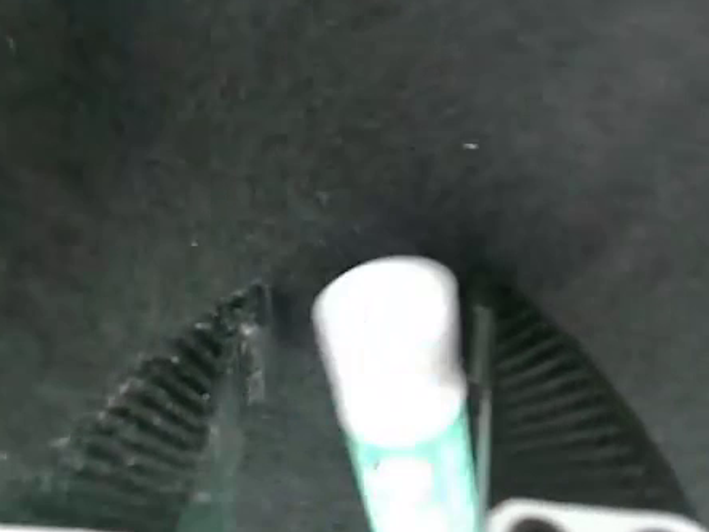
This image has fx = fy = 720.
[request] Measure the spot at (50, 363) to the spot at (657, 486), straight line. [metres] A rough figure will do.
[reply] Approximately 0.11 metres.
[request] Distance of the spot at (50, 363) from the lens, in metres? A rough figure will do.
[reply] Approximately 0.14 metres.
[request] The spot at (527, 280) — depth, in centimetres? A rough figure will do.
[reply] Approximately 13 centimetres.
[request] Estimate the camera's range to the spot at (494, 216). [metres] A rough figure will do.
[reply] Approximately 0.12 metres.
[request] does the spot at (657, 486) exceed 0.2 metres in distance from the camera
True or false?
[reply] False.
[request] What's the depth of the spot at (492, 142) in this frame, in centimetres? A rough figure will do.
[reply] Approximately 12 centimetres.
